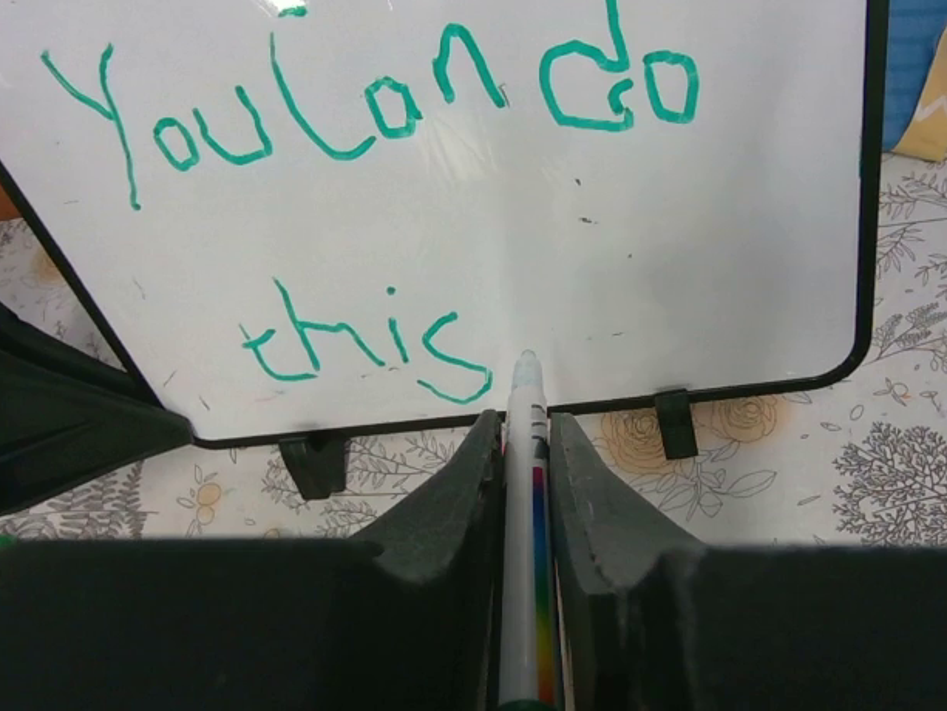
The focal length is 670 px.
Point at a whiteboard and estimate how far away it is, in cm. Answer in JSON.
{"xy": [379, 176], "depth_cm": 22.2}
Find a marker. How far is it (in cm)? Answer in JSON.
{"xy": [529, 640], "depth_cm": 8.8}
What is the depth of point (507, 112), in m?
0.205
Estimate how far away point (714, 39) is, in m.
0.187
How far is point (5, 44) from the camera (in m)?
0.211
